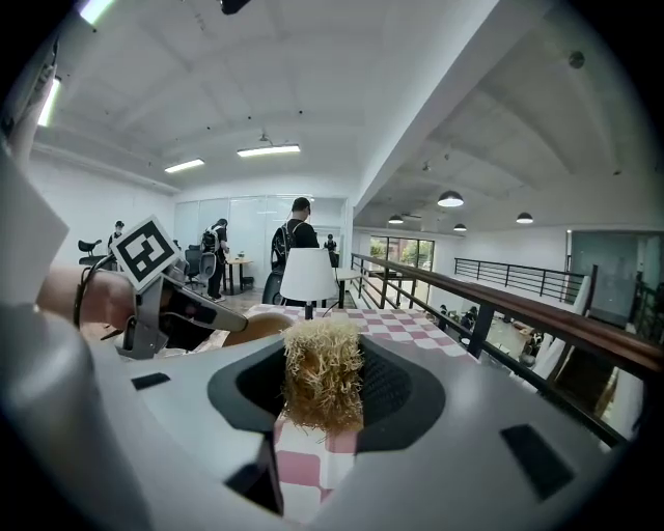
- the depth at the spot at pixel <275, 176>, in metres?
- ~3.4 m
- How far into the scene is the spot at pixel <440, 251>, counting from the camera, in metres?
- ~5.6 m
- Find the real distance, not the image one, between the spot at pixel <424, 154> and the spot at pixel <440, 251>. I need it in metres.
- ~4.3 m
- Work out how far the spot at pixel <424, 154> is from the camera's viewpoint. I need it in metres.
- ~2.6 m
